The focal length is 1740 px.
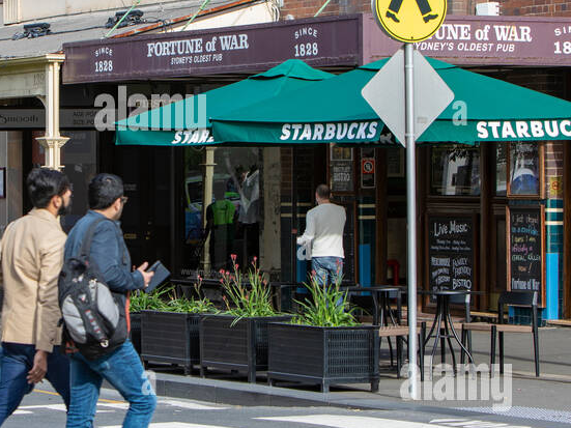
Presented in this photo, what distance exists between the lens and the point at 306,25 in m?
19.4

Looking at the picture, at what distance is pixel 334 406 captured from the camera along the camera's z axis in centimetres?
1471

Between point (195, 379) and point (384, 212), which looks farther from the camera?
point (384, 212)

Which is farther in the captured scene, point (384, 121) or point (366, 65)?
point (366, 65)

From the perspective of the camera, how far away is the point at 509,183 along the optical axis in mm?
21336

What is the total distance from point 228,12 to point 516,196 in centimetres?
558

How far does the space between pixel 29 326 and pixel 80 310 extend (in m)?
0.54

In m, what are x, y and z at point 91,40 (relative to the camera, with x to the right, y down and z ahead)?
(-2.59, -2.31, 23.08)

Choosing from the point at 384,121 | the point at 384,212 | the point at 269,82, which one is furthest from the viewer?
the point at 384,212

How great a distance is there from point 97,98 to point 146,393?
723 inches

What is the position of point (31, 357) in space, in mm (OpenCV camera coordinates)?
(-1400, 791, 9541)

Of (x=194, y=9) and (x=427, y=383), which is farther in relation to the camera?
(x=194, y=9)

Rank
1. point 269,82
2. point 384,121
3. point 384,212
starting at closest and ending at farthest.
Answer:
point 384,121 → point 269,82 → point 384,212

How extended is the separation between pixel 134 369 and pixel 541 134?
8475 mm

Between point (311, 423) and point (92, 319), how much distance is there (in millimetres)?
4671

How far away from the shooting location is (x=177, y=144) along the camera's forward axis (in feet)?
60.0

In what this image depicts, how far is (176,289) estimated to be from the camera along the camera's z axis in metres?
18.1

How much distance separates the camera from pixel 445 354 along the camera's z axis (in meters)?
17.9

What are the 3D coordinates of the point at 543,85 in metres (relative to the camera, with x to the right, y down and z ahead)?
(3.11, -1.56, 21.27)

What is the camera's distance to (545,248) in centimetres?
2096

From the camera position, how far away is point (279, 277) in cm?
2128

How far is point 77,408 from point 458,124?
7.83 m

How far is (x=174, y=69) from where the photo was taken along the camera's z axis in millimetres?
21618
